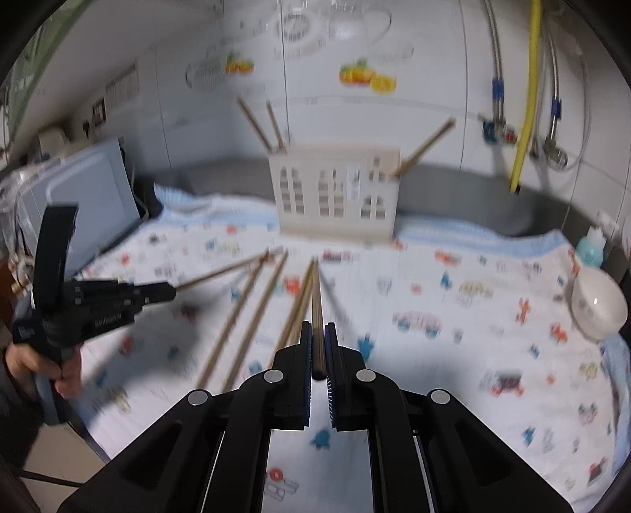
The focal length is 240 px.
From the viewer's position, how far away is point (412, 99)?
321mm

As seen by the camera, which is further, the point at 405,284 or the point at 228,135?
the point at 228,135

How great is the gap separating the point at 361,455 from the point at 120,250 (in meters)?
0.566

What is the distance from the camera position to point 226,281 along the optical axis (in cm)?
32.1

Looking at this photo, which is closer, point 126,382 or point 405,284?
point 126,382

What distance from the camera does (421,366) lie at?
0.671 feet

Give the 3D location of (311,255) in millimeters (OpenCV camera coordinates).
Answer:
(-4, -20, 357)

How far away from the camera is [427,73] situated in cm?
28.2

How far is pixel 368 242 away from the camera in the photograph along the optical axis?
0.376 metres

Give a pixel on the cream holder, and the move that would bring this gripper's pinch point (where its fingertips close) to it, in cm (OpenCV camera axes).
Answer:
(335, 193), offset (2.9, -14.3, 20.5)

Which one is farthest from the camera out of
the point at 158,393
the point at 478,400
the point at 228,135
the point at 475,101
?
the point at 228,135

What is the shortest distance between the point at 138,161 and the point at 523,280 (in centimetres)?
92.4

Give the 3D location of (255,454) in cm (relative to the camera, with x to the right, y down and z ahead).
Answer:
(-1.4, 4.5, 4.5)

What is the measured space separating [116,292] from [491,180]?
59.1 centimetres

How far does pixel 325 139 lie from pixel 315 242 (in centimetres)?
20.0

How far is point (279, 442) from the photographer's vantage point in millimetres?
157

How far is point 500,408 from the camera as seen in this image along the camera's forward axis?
0.491 ft

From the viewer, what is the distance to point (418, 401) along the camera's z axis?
0.227 ft
